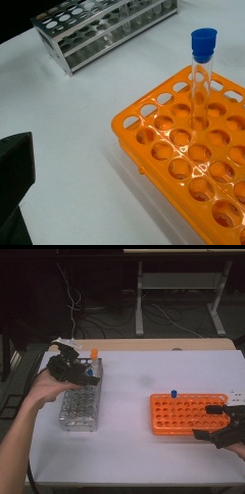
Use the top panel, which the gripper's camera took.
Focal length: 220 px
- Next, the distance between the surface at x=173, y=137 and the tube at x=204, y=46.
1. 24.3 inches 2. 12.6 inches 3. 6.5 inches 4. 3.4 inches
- 4
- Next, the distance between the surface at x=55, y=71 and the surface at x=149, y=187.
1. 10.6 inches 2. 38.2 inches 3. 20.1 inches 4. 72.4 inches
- 1
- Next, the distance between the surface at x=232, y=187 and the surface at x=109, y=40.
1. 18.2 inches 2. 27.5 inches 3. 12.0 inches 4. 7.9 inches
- 3
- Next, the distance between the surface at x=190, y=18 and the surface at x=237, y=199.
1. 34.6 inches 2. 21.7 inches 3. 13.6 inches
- 3
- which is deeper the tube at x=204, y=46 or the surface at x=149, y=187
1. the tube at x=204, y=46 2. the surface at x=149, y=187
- 2
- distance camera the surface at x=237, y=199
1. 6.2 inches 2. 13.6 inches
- 1
